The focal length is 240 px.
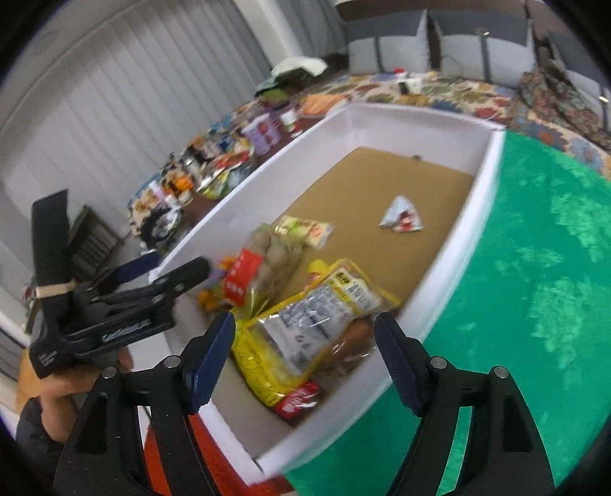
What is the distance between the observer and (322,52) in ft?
4.04

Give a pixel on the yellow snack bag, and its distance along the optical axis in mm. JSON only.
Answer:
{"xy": [313, 321], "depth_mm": 235}

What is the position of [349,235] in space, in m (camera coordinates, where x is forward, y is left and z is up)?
(0.335, -0.068, 0.026)

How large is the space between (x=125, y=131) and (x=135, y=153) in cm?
28.7

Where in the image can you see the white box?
(477,214)

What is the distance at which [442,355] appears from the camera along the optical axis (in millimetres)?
188

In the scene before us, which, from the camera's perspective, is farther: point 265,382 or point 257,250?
point 257,250

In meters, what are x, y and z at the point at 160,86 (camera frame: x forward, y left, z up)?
(1.690, 1.509, 1.783)

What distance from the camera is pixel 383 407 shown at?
0.594ft

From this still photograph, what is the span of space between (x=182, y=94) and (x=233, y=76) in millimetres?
669

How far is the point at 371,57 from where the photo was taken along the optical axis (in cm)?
97.3

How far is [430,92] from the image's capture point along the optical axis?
695 mm

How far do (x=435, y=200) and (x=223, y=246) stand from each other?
0.35 meters

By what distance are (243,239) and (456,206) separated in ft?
1.16

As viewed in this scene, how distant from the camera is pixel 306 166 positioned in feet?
1.38

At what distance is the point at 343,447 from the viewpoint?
168 mm

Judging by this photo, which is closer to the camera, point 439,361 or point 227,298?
point 439,361

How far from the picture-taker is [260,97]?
1.36m

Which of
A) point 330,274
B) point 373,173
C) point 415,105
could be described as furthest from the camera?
point 415,105
